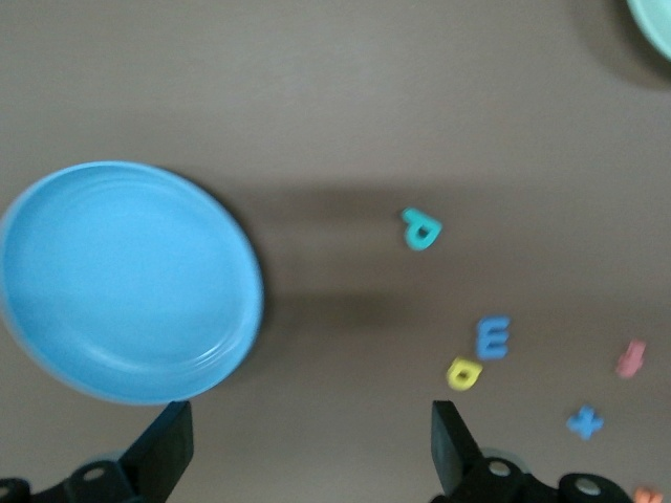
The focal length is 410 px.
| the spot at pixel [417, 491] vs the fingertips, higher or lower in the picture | lower |
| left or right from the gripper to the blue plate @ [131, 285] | left |
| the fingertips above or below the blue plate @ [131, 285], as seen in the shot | below |
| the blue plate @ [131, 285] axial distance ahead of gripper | 16 centimeters |
